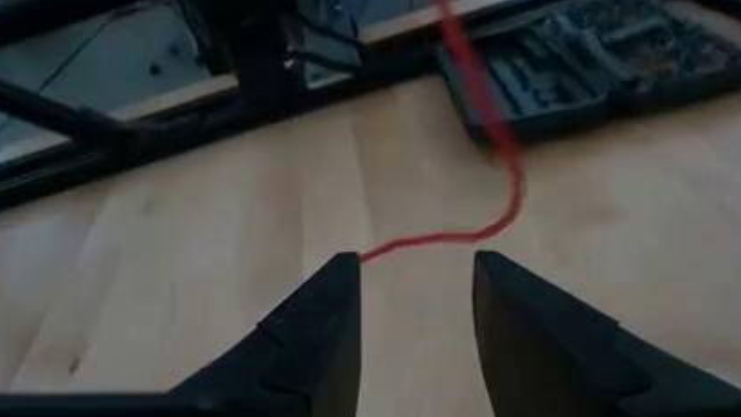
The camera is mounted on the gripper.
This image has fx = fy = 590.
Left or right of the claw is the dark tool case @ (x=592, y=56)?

right

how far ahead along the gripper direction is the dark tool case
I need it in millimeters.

308 millimeters

